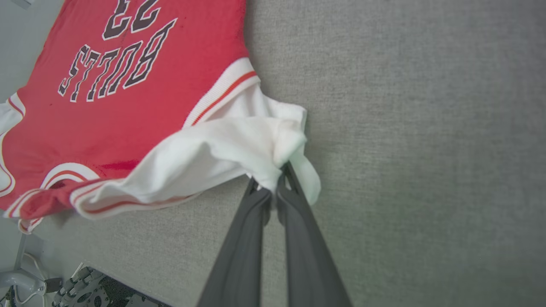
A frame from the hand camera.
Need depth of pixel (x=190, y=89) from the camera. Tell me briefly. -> The z-distance from the camera to pixel (x=190, y=89) is 16.2 centimetres.
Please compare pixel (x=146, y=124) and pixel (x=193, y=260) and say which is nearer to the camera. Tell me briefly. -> In the depth comparison of pixel (x=146, y=124) and pixel (x=193, y=260), the closer one is pixel (x=193, y=260).
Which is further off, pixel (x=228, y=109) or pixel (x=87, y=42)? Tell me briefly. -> Of pixel (x=228, y=109) and pixel (x=87, y=42), the one sitting further away is pixel (x=87, y=42).
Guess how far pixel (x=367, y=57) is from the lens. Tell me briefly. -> The camera sees pixel (x=367, y=57) at a depth of 12.1 centimetres.
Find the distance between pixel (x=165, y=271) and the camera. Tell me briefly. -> Pixel (x=165, y=271) has a depth from the camera of 15.1 centimetres.
